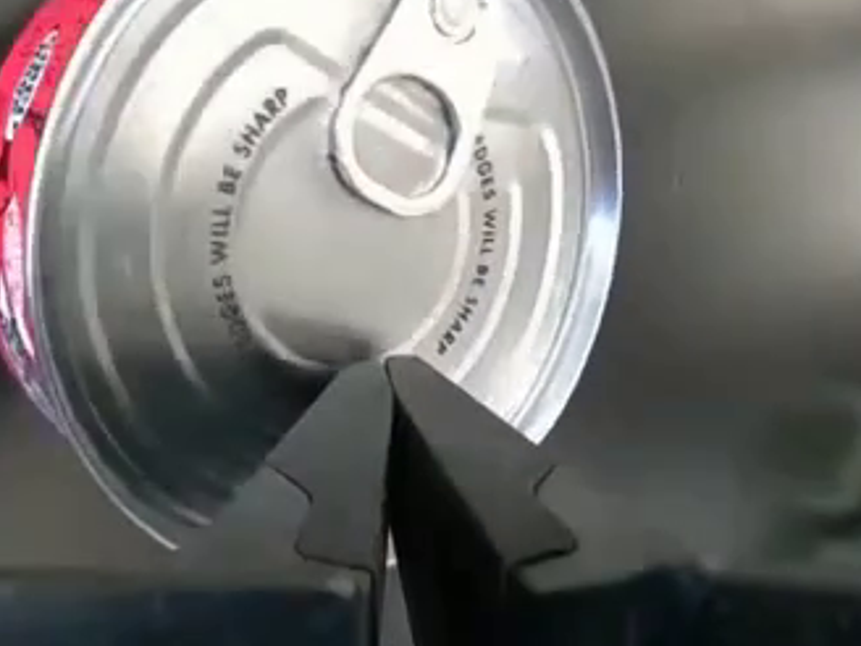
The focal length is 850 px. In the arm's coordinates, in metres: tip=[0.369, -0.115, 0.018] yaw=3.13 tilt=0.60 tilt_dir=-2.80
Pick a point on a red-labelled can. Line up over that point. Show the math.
Red-labelled can: at (295, 203)
Spot straight below the gripper: (275, 348)
Gap right in the picture ≈ -0.011 m, after correcting for the viewing angle (in raw pixels, the point is right of the landing spot)
Gap up in the picture ≈ 0.026 m
Picture right, in the arm's axes = (cos(yaw), sin(yaw)) = (cos(3.13), sin(3.13)) = (-1.000, 0.012)
Picture up, in the arm's axes = (-sin(yaw), cos(yaw)) = (-0.012, -1.000)
Move = gap right × picture right + gap up × picture up = -0.011 × (-1.000, 0.012) + 0.026 × (-0.012, -1.000) = (0.011, -0.026) m
Goal = tip + move = (0.369, -0.115) + (0.011, -0.026) = (0.380, -0.141) m
Distance to move = √(0.011² + (-0.026)²) = 0.028 m
Lined up to begin with (within 0.02 m)? 0.028 ≥ 0.02, so no
